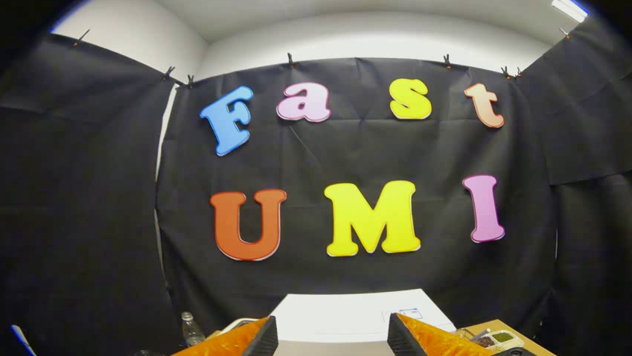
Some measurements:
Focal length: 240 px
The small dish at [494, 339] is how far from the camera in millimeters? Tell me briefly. 396 mm.
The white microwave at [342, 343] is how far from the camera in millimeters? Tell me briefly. 305 mm.
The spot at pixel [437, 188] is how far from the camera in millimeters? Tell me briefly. 772 mm.
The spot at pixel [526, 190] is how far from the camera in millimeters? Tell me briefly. 699 mm.
